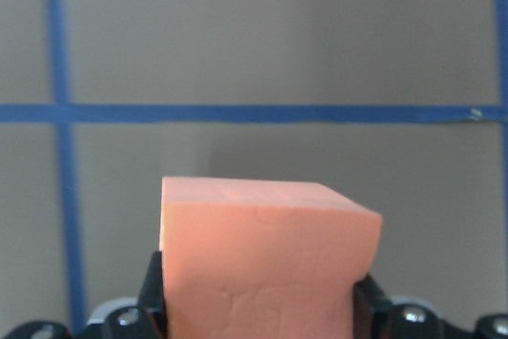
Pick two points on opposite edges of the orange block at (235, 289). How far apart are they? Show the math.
Actual size ≈ 5.4 cm
Opposite edges: (164, 287), (351, 294)
Size in the image = √((351 − 164)² + (294 − 287)²) = 187 px
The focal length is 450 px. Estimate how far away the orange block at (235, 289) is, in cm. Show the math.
Distance = focal length × actual size ÷ size in the image = 450 × 5.4 ÷ 187 = 13.0 cm
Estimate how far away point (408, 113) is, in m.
0.233
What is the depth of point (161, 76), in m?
0.220
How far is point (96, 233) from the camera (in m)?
0.219
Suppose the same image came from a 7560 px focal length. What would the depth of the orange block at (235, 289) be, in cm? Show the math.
Distance = focal length × actual size ÷ size in the image = 7560 × 5.4 ÷ 187 = 218.3 cm
